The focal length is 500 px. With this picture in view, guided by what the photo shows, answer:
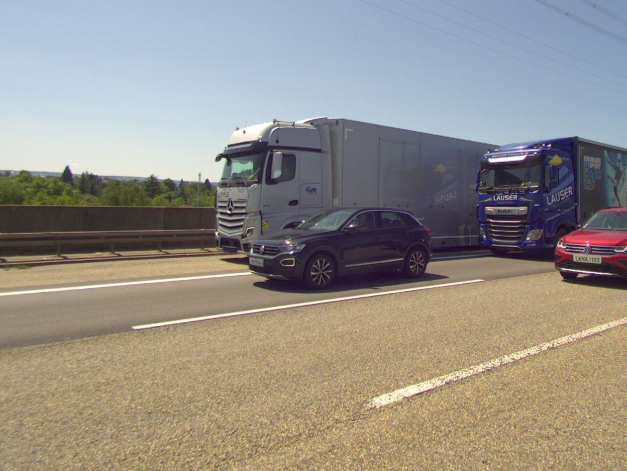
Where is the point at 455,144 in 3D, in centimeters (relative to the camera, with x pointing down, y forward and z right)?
(-317, 1754, 517)

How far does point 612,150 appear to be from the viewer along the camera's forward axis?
17.1 metres

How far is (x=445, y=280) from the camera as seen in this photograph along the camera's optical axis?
10.3m

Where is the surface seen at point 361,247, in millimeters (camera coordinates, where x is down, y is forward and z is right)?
(217, 9731, 947)

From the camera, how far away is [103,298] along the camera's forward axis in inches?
333

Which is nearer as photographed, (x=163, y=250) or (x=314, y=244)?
(x=314, y=244)

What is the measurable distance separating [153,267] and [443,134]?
1044cm

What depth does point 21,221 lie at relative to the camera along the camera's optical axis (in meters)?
14.3

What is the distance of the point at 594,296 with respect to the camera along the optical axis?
8420 millimetres

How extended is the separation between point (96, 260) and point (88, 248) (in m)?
1.71

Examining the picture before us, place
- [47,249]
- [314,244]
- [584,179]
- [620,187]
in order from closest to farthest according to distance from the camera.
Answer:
[314,244] → [47,249] → [584,179] → [620,187]

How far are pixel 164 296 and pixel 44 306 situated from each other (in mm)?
1658

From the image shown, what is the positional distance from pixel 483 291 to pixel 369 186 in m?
6.83

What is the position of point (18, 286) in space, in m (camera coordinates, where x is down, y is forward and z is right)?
(0.89, 9.87, -5.43)

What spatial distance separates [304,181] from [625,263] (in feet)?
26.4

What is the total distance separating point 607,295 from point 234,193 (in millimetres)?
9640

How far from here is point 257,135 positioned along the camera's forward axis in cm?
1379

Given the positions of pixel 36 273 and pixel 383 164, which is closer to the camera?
pixel 36 273

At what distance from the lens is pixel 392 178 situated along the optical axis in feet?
51.6

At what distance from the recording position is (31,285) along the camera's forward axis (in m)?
9.97

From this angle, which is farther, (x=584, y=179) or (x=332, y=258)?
(x=584, y=179)

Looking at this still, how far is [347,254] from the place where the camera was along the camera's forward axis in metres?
9.54

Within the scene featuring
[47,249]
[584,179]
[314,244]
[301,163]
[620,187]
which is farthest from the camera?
[620,187]
